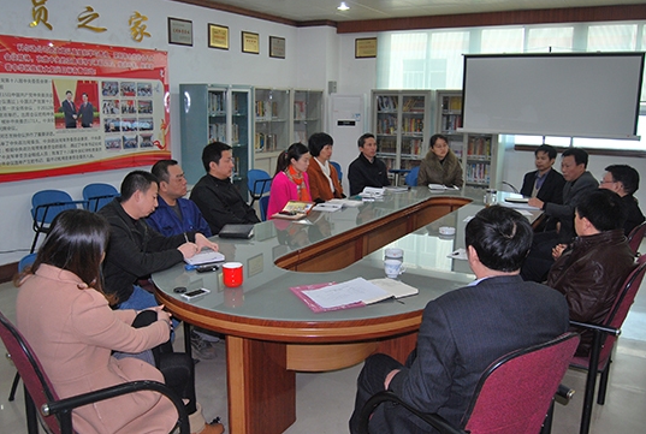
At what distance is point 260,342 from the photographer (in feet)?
7.63

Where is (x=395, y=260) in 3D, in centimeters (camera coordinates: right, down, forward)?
(36, 22, 260)

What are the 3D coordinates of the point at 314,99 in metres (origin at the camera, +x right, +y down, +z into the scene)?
(-0.14, -1.96, 8.70)

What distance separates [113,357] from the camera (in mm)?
2049

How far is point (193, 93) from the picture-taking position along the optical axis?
638 cm

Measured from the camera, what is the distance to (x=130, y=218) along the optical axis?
110 inches

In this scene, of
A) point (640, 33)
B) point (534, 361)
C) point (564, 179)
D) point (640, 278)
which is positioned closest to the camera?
point (534, 361)

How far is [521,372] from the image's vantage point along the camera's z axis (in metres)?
1.46

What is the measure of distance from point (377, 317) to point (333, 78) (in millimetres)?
7275

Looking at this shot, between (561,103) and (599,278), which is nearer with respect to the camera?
(599,278)

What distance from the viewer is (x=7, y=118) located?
4620mm

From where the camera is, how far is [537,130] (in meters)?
7.38

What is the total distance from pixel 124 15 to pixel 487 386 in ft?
18.7

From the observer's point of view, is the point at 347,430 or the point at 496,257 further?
the point at 347,430

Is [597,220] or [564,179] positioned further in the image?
[564,179]

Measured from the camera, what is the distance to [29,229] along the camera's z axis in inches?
194

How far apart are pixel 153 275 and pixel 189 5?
5039 millimetres

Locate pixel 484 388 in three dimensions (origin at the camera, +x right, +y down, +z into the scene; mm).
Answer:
(439, 468, 1429)

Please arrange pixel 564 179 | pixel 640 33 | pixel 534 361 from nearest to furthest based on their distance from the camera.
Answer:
pixel 534 361 → pixel 564 179 → pixel 640 33

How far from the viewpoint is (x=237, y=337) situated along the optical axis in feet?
7.24

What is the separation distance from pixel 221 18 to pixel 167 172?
4.38m

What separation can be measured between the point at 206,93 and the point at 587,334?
503 cm

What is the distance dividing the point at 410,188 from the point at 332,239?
2590 millimetres
